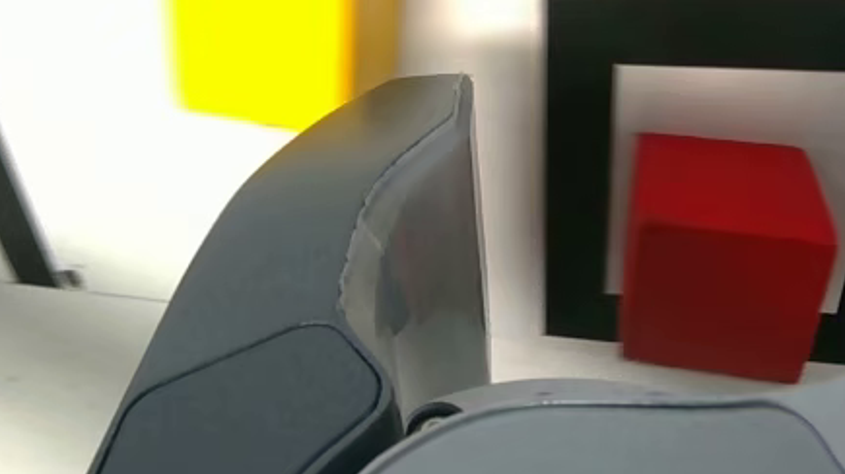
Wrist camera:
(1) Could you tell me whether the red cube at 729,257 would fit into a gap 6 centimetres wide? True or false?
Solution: true
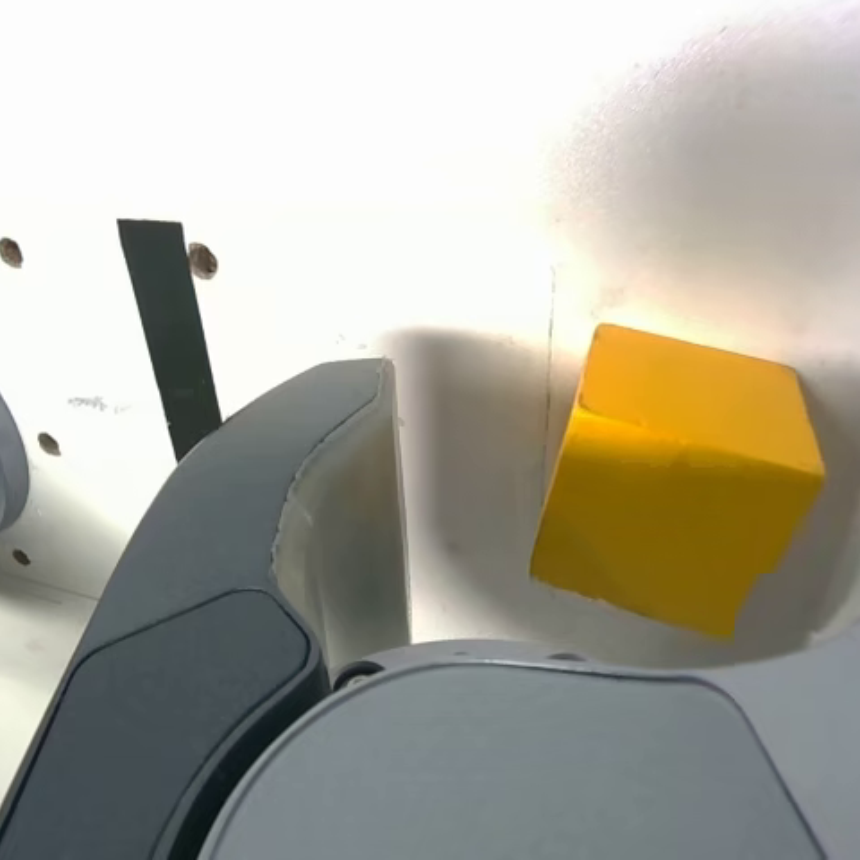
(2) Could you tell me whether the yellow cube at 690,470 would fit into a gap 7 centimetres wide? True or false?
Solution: true
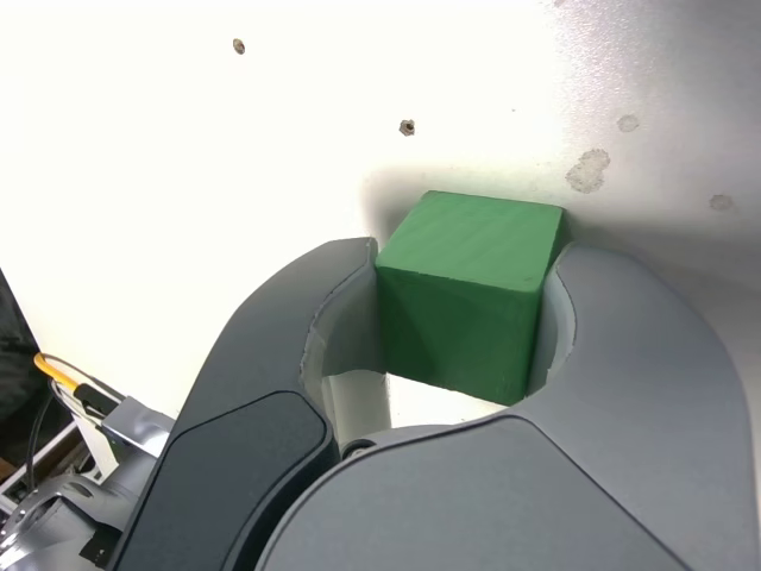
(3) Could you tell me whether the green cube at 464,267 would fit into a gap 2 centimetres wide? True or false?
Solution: false
